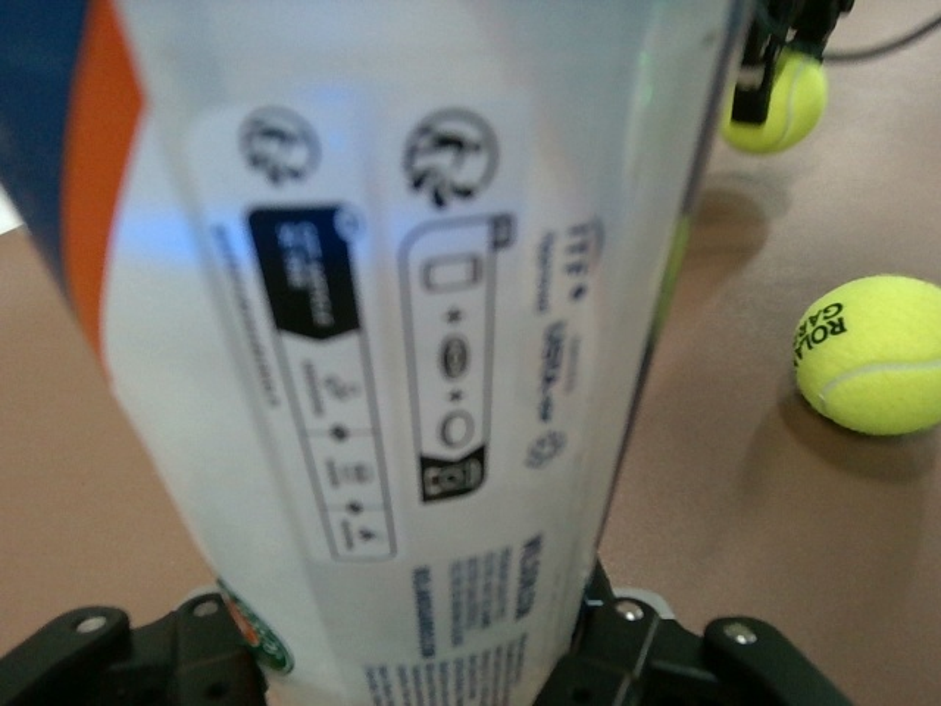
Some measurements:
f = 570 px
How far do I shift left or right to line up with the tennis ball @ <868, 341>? right 16.8 centimeters
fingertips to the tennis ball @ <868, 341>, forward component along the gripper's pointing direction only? approx. 6.9 centimeters
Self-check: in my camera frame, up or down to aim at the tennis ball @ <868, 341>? up
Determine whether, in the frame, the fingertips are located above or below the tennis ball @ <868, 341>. below
